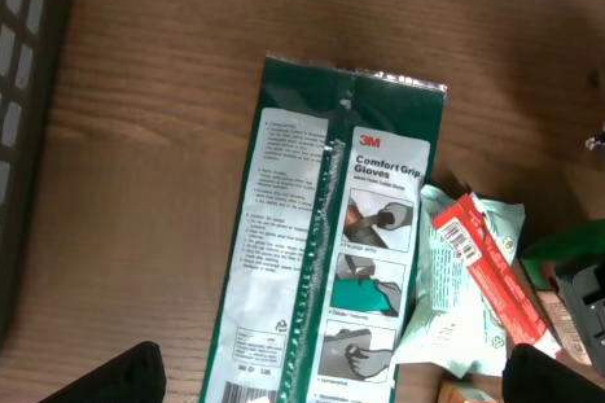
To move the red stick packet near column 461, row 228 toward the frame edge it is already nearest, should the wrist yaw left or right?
left
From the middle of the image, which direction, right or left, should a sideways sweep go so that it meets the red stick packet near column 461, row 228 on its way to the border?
right
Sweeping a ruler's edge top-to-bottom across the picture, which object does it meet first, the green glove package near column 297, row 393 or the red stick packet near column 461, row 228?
the red stick packet
